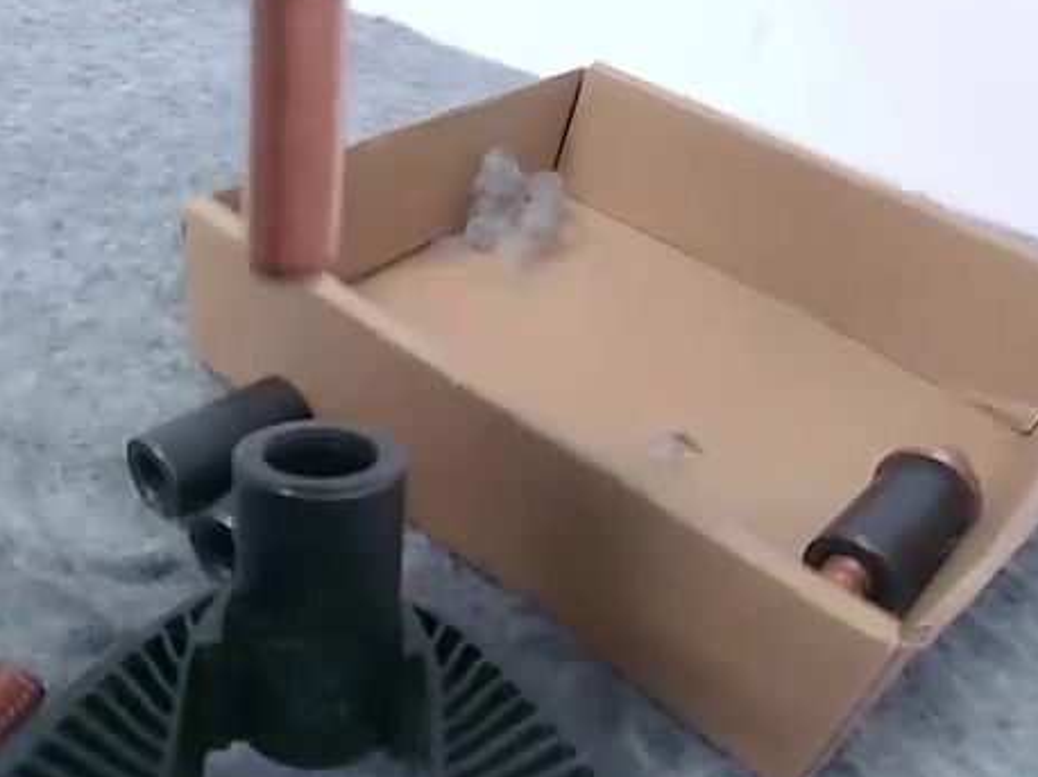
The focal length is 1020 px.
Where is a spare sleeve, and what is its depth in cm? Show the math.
Position in the image: (211, 447)
Edges: (139, 489), (307, 405)
Span in pixels = sqrt((307 - 139)^2 + (489 - 405)^2) = 188 px
Real span ≈ 3.8 cm
Depth = focal length * real span / span in pixels = 1020 * 3.8 / 188 = 20.6 cm
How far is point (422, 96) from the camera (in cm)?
39.7
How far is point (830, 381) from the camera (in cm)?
26.3
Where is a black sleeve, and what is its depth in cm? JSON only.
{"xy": [311, 533], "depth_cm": 11.2}
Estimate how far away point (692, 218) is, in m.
0.296
